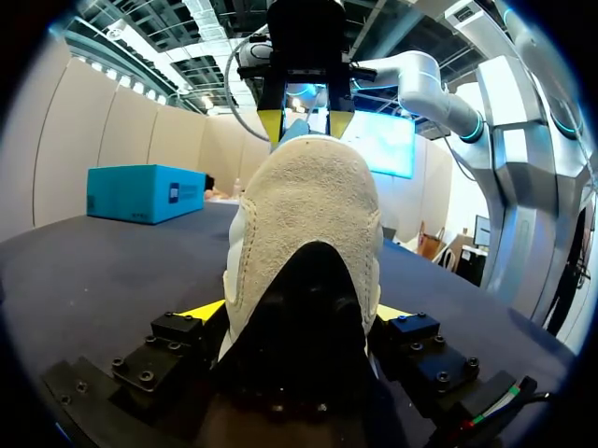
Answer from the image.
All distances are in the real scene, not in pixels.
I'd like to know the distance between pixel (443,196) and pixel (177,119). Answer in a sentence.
In the real scene, pixel (443,196) and pixel (177,119) are separated by 3.84 meters, point to point.
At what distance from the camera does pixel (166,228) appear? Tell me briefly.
The z-distance from the camera to pixel (166,228) is 0.37 meters.
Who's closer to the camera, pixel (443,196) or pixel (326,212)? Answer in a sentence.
Weighing pixel (443,196) against pixel (326,212) for camera distance, the nearer is pixel (326,212).
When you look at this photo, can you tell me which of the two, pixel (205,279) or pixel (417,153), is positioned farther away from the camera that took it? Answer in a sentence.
In terms of distance to the camera, between pixel (205,279) and pixel (417,153) the larger belongs to pixel (417,153).
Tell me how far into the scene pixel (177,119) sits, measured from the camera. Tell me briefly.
From the lens, pixel (177,119) is about 1.97 meters away.
